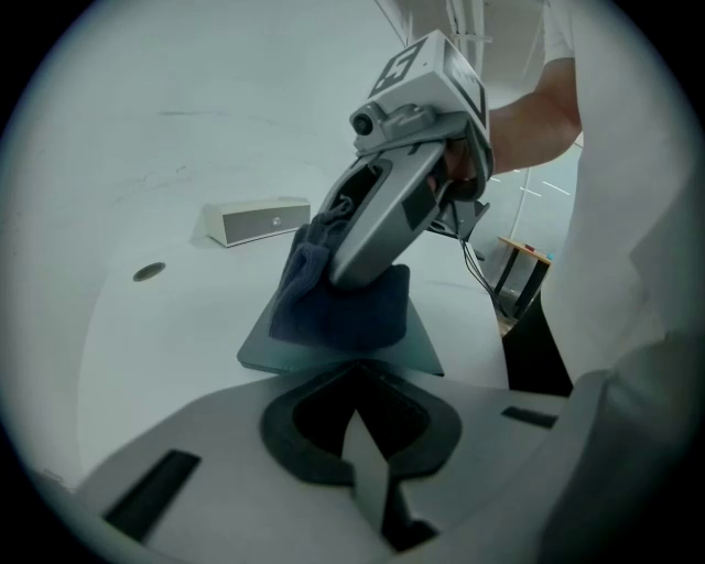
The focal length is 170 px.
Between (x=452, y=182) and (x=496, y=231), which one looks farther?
(x=496, y=231)

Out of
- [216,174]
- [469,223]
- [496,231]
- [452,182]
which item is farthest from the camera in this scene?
[496,231]

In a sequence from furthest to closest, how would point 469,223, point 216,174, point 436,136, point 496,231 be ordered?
1. point 496,231
2. point 216,174
3. point 469,223
4. point 436,136

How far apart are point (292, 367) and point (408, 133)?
0.196m

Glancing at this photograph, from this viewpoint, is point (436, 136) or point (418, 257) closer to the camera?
point (436, 136)

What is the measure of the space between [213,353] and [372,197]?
16.9cm

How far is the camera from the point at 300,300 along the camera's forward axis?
102mm

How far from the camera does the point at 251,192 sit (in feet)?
1.243

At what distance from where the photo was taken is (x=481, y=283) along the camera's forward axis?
0.262 meters

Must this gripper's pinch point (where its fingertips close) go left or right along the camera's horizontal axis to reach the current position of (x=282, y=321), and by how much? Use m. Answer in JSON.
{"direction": "left", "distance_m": 0.053}

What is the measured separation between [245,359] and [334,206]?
0.448 feet

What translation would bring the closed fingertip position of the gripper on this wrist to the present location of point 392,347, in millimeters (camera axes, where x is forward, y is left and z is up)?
(11, -22, 2)

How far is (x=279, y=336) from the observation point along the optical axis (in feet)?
0.327

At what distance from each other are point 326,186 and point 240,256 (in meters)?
0.484

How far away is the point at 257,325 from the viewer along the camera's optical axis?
122 mm

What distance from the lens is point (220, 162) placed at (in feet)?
0.912

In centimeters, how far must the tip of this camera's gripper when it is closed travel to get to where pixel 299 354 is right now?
4.6

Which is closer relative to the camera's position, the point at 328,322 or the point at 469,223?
the point at 328,322

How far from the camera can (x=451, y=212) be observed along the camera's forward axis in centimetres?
13.7

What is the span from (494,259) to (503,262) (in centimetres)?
14.2

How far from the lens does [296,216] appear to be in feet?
1.290

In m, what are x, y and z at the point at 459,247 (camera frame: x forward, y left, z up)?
(0.472, -0.339, 0.107)

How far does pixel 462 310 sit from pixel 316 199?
1.948 feet

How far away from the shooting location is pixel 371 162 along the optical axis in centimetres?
12.4

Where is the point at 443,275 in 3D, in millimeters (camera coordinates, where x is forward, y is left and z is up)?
(267, -155, 9)

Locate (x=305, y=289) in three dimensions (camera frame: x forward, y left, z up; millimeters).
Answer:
(100, 29, -5)

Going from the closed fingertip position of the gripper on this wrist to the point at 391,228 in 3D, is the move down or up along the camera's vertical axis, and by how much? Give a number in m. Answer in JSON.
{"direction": "up", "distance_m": 0.086}
